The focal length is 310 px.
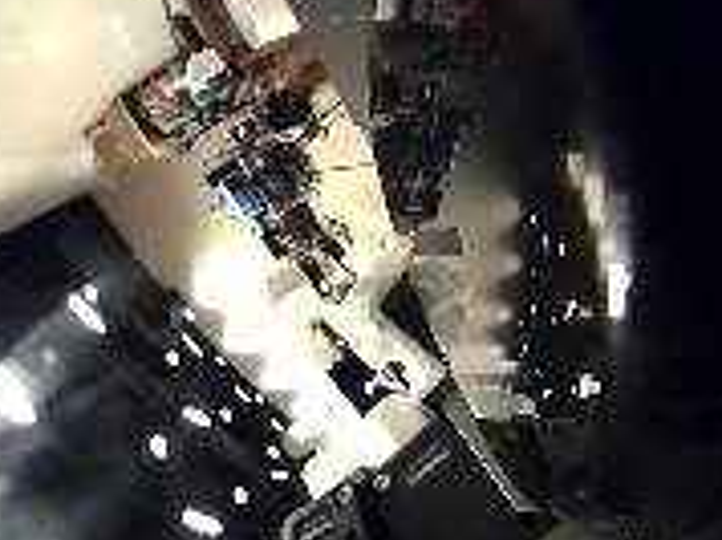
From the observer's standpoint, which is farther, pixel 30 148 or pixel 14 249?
pixel 14 249

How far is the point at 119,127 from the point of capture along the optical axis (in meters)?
1.560

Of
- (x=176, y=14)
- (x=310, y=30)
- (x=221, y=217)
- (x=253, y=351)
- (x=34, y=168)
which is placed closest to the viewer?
(x=310, y=30)

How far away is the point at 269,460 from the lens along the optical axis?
221.56 inches

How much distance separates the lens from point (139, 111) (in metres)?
1.639

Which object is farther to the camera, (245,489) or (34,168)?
(245,489)

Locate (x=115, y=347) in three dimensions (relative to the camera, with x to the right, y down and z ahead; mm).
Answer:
(-3442, 1273, 3526)

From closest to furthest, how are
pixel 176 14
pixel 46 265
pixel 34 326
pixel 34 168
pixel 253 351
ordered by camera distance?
1. pixel 176 14
2. pixel 34 168
3. pixel 34 326
4. pixel 46 265
5. pixel 253 351

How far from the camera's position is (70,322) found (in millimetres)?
2903

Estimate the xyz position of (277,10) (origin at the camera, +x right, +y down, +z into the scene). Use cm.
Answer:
(-24.5, -89.2, 79.9)

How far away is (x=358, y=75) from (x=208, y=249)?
230.83 inches

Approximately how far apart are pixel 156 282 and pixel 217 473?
12.890ft

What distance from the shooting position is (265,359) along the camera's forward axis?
676.9cm

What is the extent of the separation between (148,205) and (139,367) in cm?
308.9

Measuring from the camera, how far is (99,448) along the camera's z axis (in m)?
2.374

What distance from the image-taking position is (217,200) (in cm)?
520.4

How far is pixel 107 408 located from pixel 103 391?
0.225 m

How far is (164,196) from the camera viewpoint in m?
4.903

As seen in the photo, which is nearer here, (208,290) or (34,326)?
(34,326)

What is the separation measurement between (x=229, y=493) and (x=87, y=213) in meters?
5.583

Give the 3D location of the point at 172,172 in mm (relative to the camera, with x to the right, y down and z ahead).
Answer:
(-3449, -1754, 4764)

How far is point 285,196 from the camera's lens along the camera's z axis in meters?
4.803

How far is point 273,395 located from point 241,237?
407.5cm
